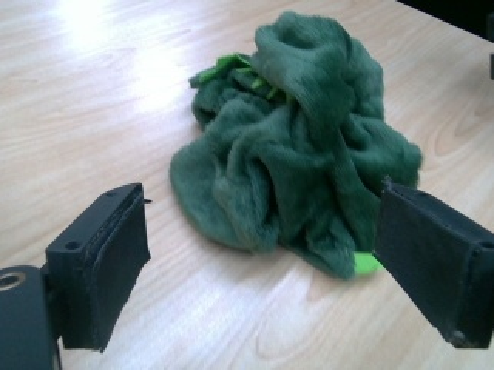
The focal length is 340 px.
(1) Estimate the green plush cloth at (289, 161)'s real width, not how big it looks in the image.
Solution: 15.5 centimetres.
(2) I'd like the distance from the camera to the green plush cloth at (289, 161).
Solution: 15.7 centimetres.
